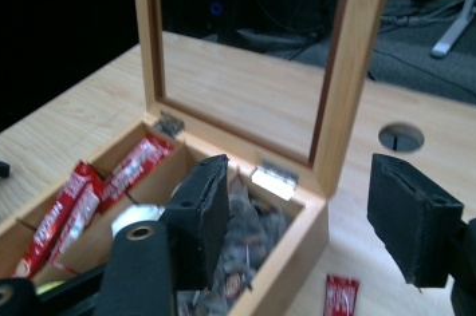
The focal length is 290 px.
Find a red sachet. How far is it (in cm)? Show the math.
Location: (342, 285)
Opposite edges: (326, 295), (356, 297)
Apparent size = sqrt((356 - 326)**2 + (297 - 295)**2) = 30 px
Real size ~ 2.3 cm
Distance from the camera = focal length * real size / apparent size = 290 * 2.3 / 30 = 22.2 cm
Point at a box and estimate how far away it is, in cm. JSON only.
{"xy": [299, 174], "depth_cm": 22.3}
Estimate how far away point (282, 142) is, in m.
0.238
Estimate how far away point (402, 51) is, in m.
1.519
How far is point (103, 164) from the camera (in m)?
0.291
